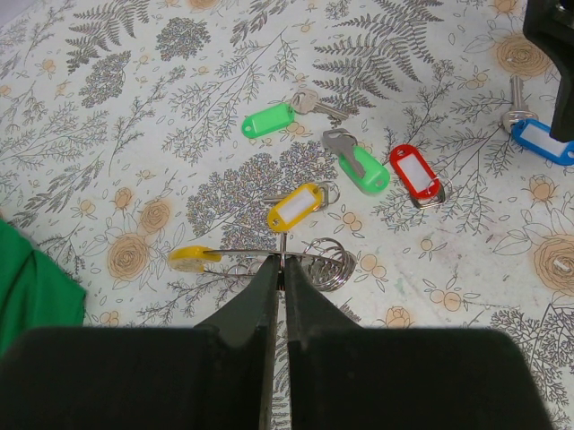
<question>Looking at this photo, what's the depth of the point at (154, 78)?</question>
<answer>347 mm.</answer>
<question>How much more remote from the camera is the point at (225, 173) than the point at (444, 245)?</question>
<answer>52 mm.</answer>
<question>How far off is the point at (154, 78) from the point at (156, 116)?</question>
<answer>46 mm.</answer>
<question>Estimate the distance from the camera to the point at (333, 65).</question>
<answer>310 mm.</answer>
<question>Guess how far the point at (17, 183) is from the lens.</question>
<answer>339 mm.</answer>
